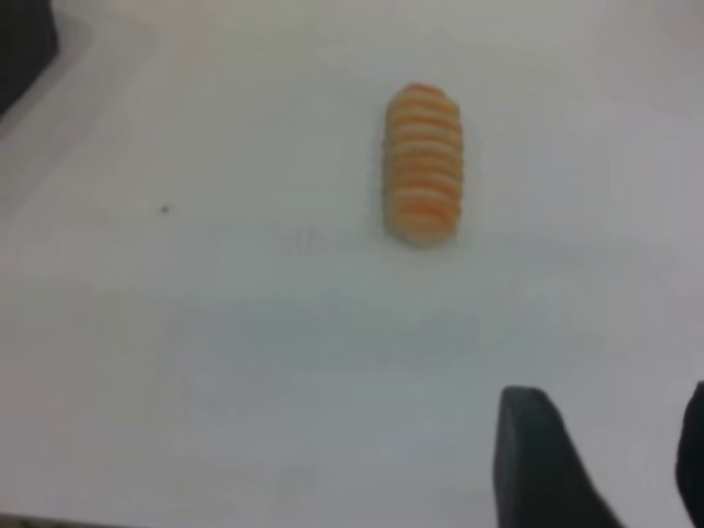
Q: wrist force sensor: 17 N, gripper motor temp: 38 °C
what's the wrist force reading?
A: The wrist force sensor reads 17 N.
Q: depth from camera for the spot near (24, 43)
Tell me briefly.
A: Maybe 59.2 centimeters.
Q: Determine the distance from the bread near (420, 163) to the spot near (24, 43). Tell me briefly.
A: Roughly 36.7 centimeters.
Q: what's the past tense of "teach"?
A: taught
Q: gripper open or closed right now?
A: It's open, with a gap between the fingers.
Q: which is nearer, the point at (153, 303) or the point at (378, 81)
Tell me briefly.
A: the point at (153, 303)
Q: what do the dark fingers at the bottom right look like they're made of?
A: black plastic or rubber
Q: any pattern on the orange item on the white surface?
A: Yes, it has ridges with lighter bands running across it.
